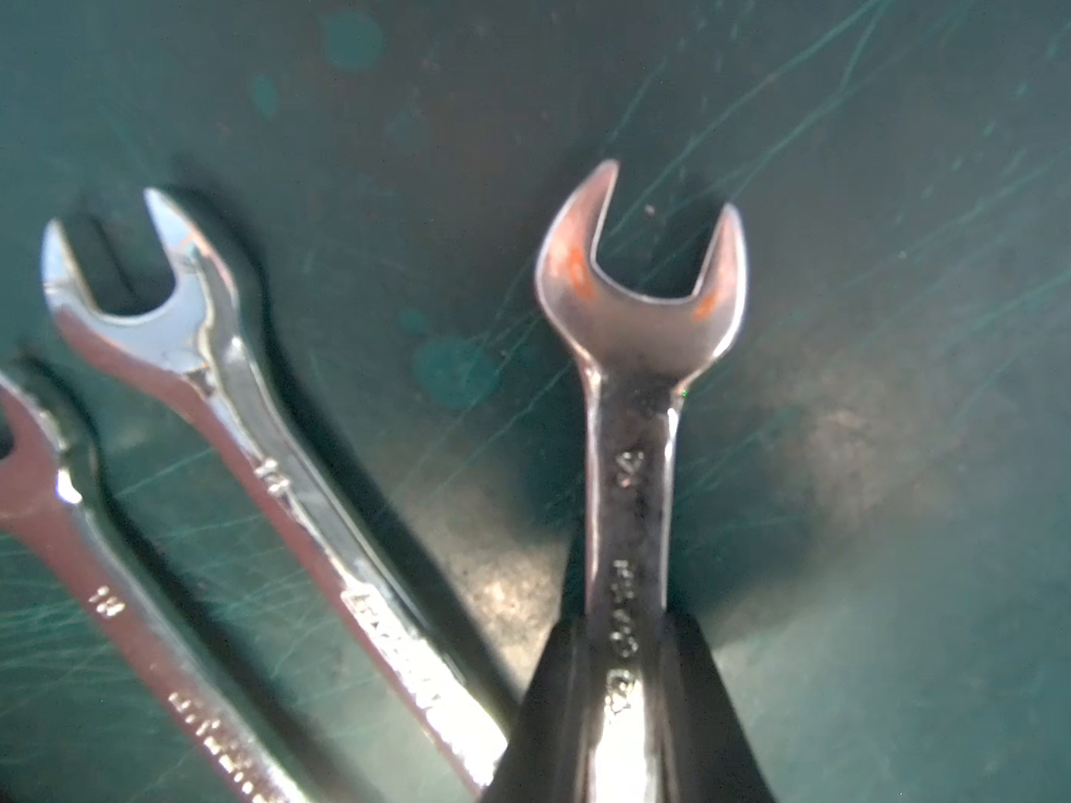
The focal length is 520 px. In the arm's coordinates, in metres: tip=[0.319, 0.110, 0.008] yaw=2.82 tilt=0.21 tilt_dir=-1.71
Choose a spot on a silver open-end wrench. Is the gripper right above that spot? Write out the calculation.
Silver open-end wrench: pixel (640, 338)
Where the gripper would land: (601, 666)
Offset right in the image ≈ 0.005 m
Offset up in the image ≈ 0.058 m
Image right, in the arm's axes = (cos(yaw), sin(yaw)) = (cos(2.82), sin(2.82)) = (-0.949, 0.316)
Image up, in the arm's axes = (-sin(yaw), cos(yaw)) = (-0.316, -0.949)
Move = offset right × image right + offset up × image up = 0.005 × (-0.949, 0.316) + 0.058 × (-0.316, -0.949) = (-0.023, -0.053) m
Target = tip + move = (0.319, 0.110) + (-0.023, -0.053) = (0.296, 0.057) m
Length of the move = √((-0.023)² + (-0.053)²) = 0.058 m
Lined up (within 0.02 m)? 0.058 ≥ 0.02, so no
